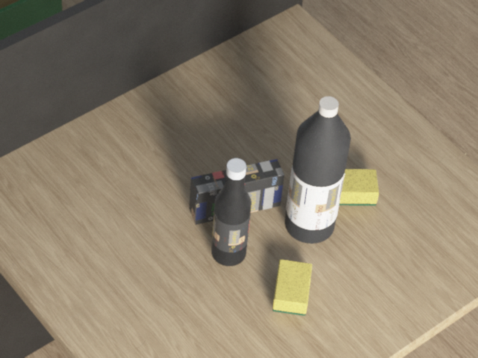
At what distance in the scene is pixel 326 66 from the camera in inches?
106.43

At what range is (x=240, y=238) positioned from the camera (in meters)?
2.337

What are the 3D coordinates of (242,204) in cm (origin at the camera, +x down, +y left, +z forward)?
(4.2, -0.5, 227.8)

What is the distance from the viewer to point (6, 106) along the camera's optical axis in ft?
7.963

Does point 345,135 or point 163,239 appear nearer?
point 345,135

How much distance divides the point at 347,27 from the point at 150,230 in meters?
1.456

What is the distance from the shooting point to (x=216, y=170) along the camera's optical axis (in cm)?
252.3

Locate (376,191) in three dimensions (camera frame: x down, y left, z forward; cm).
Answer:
(2.2, -23.9, 246.7)

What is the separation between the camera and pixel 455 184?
253.6 centimetres

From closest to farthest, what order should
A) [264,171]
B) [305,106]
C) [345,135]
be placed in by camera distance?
[345,135], [264,171], [305,106]

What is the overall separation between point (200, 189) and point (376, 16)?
4.986 feet

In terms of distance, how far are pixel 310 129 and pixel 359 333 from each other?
0.351 metres

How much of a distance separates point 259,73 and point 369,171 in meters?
0.326

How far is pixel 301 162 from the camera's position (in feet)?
7.506

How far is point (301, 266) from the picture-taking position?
235.9 centimetres

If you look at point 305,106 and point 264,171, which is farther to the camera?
point 305,106

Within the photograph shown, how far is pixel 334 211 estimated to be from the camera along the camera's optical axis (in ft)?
7.832
